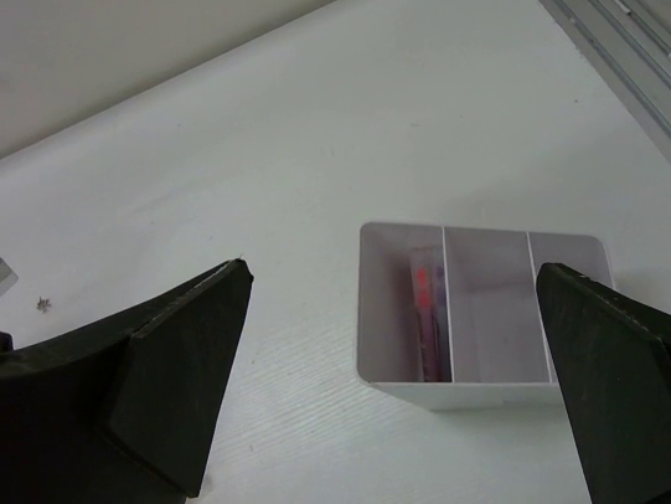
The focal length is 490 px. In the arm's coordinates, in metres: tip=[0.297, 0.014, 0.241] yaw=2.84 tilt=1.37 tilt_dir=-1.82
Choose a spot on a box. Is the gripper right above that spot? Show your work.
Box: at (500, 360)
Where the gripper would land: (461, 362)
Offset right in the picture ≈ 0.013 m
Offset up in the picture ≈ 0.021 m
Picture right, in the arm's axes = (cos(yaw), sin(yaw)) = (cos(2.84), sin(2.84)) = (-0.955, 0.297)
Picture up, in the arm's axes = (-sin(yaw), cos(yaw)) = (-0.297, -0.955)
Move = offset right × picture right + offset up × picture up = 0.013 × (-0.955, 0.297) + 0.021 × (-0.297, -0.955) = (-0.019, -0.016) m
New position = tip + move = (0.297, 0.014) + (-0.019, -0.016) = (0.278, -0.002) m
Length of the move = √((-0.019)² + (-0.016)²) = 0.025 m
Lined up (within 0.02 m)? 0.025 ≥ 0.02, so no
